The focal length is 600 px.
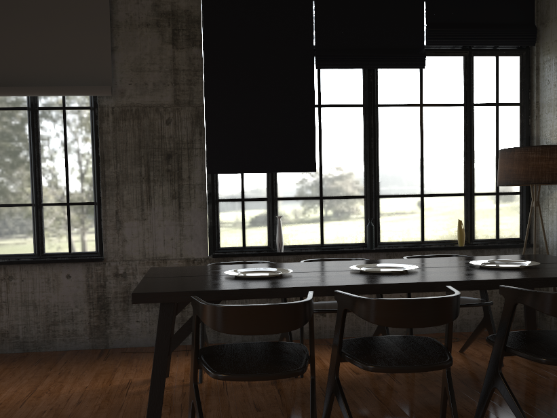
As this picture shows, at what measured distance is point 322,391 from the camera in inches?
191

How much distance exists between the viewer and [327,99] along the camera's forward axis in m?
6.90

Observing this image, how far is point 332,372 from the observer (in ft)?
12.6

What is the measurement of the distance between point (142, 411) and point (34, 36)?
4.13 meters

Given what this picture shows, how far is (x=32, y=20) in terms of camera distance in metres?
6.32

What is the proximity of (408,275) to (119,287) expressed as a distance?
11.3 feet

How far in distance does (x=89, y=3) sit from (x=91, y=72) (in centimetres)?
72

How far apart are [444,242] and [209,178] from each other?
2.82 meters

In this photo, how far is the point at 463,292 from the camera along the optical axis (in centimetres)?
702

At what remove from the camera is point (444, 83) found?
23.2 ft

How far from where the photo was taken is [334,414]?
4324mm

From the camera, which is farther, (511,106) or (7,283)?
(511,106)

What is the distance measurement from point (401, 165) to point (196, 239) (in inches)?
98.5

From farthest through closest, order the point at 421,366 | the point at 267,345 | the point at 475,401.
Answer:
1. the point at 475,401
2. the point at 267,345
3. the point at 421,366

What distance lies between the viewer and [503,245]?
7.03 metres

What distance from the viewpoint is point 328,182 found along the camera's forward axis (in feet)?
22.7

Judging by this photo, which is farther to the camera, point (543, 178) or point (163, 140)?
point (163, 140)

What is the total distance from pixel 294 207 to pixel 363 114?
1.32 m

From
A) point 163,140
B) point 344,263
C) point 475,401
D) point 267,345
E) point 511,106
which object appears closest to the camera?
point 267,345

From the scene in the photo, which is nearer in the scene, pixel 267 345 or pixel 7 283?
pixel 267 345

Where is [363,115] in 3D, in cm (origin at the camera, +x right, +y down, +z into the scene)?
(97, -106, 696)

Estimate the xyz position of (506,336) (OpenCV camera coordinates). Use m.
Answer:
(1.44, 0.81, 3.83)

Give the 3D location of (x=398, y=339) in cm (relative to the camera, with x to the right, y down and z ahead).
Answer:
(81, 89, 408)
